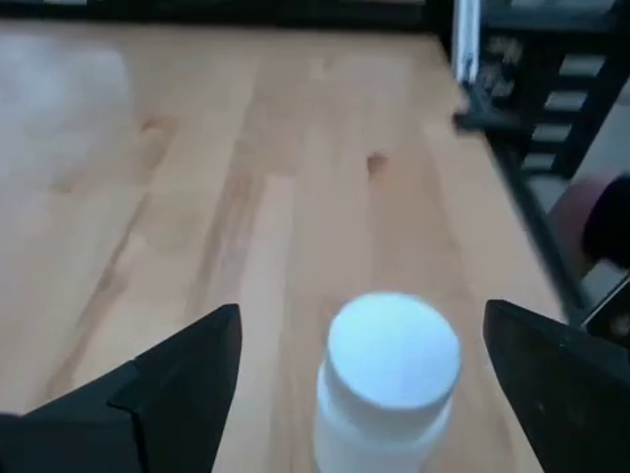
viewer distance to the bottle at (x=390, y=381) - 10 centimetres
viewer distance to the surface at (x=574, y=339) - 8 centimetres
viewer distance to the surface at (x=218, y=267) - 22 centimetres
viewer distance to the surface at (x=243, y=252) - 23 centimetres
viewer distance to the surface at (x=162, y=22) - 48 centimetres
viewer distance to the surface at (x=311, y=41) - 46 centimetres
